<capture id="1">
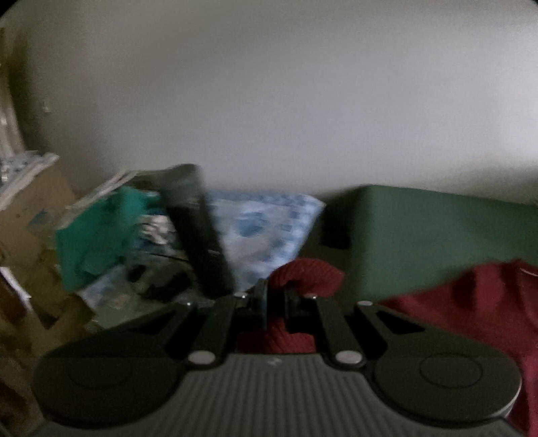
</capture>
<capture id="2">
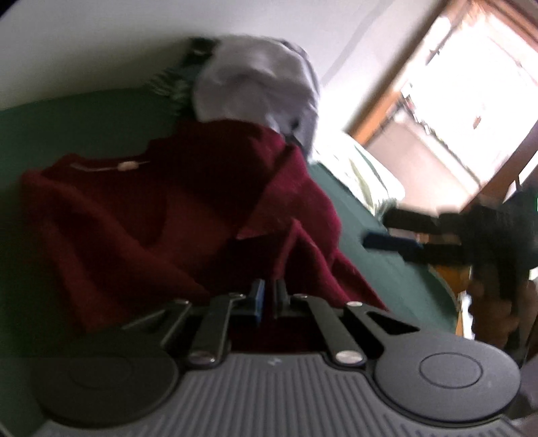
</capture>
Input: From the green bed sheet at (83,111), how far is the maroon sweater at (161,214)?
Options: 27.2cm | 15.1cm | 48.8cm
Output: 27.2cm
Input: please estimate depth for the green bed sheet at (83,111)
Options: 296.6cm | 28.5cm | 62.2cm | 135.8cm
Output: 28.5cm
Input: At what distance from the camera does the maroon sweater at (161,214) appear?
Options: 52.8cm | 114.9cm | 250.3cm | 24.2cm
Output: 24.2cm
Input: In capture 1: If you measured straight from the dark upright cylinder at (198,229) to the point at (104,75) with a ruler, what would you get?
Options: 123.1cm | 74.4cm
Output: 74.4cm
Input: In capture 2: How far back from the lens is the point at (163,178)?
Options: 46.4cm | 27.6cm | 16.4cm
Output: 27.6cm
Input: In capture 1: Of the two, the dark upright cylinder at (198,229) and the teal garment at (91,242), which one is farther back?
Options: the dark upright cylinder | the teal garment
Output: the teal garment
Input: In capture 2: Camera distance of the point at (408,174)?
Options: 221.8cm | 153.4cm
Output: 221.8cm
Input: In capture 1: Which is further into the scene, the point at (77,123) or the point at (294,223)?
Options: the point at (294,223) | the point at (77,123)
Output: the point at (77,123)
